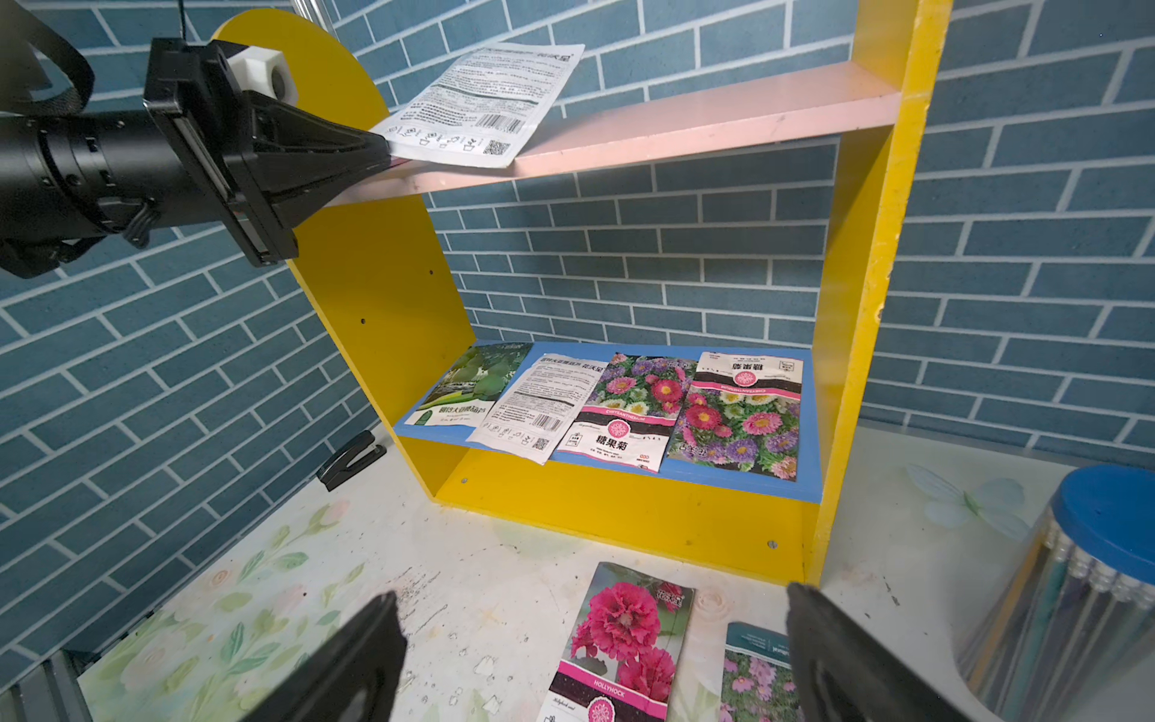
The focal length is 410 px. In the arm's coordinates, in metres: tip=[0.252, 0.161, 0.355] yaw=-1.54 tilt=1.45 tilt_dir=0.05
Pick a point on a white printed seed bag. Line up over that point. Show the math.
White printed seed bag: pixel (482, 100)
Where the gripper would land: below the picture
Error right in the picture ~ -0.061 m
Error up in the picture ~ 0.310 m
Picture right, in the arm's axes = (cos(yaw), sin(yaw)) = (cos(-1.54), sin(-1.54)) = (0.031, -1.000)
Picture up, in the arm's axes = (-sin(yaw), cos(yaw)) = (1.000, 0.031)
Move = error right * picture right + error up * picture up = -0.061 * (0.031, -1.000) + 0.310 * (1.000, 0.031) = (0.308, 0.071) m
Target = tip + move = (0.252, 0.161) + (0.308, 0.071) = (0.560, 0.232) m
Distance to move = sqrt(0.308**2 + 0.071**2) = 0.316 m
Lined up already (within 0.02 m)? 0.316 >= 0.02, so no
